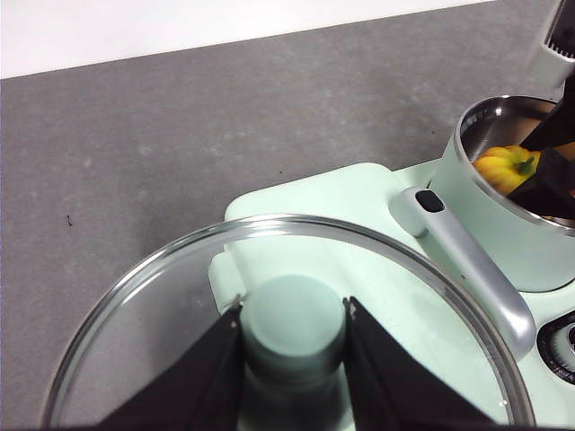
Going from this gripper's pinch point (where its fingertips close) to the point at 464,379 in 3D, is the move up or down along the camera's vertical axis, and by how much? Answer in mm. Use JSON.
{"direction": "down", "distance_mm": 33}

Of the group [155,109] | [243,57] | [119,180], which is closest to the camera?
[119,180]

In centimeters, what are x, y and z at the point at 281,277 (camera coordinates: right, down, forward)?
(-0.4, 1.8, 11.5)

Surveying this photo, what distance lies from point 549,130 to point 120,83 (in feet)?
1.69

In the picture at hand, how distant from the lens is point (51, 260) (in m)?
0.39

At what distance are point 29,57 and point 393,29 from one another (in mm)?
565

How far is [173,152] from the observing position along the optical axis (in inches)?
19.42

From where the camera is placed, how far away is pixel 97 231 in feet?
1.36

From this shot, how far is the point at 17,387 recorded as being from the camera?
1.052ft

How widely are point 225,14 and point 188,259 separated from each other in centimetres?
55.7

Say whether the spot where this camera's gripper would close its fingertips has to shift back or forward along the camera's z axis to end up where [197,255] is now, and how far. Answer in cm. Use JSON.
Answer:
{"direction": "forward", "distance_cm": 3.7}

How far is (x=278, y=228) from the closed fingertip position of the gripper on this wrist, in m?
0.05

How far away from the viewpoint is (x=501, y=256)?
0.33m

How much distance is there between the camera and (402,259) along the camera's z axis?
0.17 m

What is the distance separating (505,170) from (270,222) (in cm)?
24.8

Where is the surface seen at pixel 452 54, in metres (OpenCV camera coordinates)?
(0.261, -0.267, 0.677)

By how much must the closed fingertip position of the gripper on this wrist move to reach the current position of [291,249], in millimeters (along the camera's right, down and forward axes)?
(-1, -12, 48)

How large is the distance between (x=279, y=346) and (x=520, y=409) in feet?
0.30

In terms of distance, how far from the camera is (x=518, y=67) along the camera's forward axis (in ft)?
2.20

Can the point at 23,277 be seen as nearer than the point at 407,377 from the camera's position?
No

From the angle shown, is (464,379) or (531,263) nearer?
(464,379)

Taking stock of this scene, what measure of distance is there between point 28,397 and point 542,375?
392mm

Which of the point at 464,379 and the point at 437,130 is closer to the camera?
the point at 464,379

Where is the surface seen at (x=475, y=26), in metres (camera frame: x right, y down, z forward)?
(0.328, -0.343, 0.742)

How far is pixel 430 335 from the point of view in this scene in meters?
0.16

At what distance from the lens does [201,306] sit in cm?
16.6

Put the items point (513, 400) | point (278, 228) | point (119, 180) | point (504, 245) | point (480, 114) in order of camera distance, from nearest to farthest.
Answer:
1. point (513, 400)
2. point (278, 228)
3. point (504, 245)
4. point (480, 114)
5. point (119, 180)
